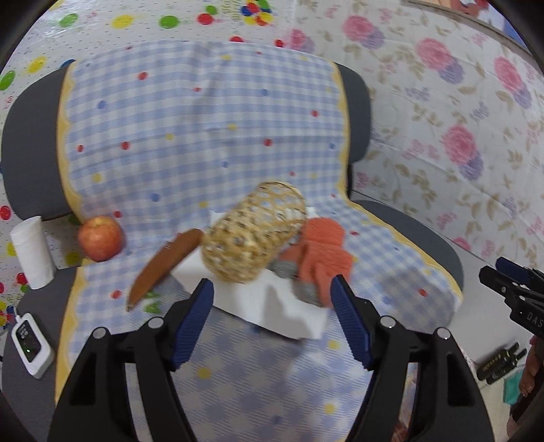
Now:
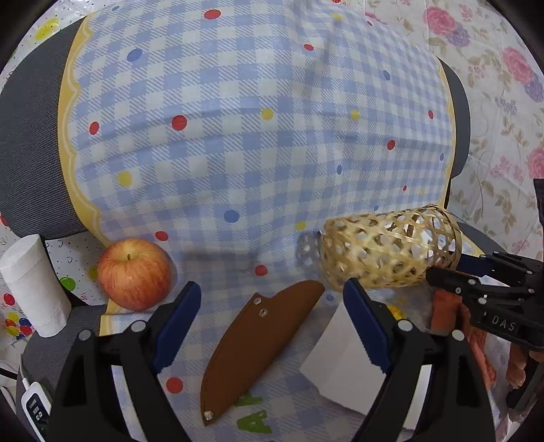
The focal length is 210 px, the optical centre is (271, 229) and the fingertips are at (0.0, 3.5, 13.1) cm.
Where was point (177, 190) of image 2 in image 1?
[125, 183]
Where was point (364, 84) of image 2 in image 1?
[242, 104]
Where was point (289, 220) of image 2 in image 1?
[194, 200]
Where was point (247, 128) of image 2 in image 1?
[159, 145]
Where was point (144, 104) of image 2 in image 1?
[107, 136]
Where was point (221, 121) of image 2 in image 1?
[146, 143]
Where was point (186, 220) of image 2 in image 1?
[131, 202]
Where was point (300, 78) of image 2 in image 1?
[190, 112]
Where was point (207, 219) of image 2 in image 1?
[142, 200]
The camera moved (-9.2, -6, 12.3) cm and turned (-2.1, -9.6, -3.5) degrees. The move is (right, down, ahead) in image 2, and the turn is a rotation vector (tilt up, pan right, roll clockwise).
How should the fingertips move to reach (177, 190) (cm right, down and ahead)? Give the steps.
Same point in image 1: (125, 183)
Lens distortion: too large to triangulate
Depth ≈ 17.1 cm
Right of the camera ≈ -8.4 cm
Down from the camera ≈ -3.4 cm
Offset = (right, down, depth) − fingertips = (-8.4, -3.4, 17.1) − (0.0, 3.5, 13.1) = (-8.4, -6.9, 4.0) cm
If I closed now, would that point be between the fingertips? no
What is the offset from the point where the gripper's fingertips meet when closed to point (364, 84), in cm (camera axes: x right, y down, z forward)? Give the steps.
Same point in image 1: (242, 104)
Lens distortion: too large to triangulate
Depth ≈ 18.0 cm
Right of the camera ≈ 10.7 cm
Down from the camera ≈ -16.6 cm
Offset = (right, down, depth) − fingertips = (10.7, -16.6, 18.0) − (0.0, 3.5, 13.1) = (10.7, -20.1, 4.9) cm
If I closed now, would that point be between the fingertips? no
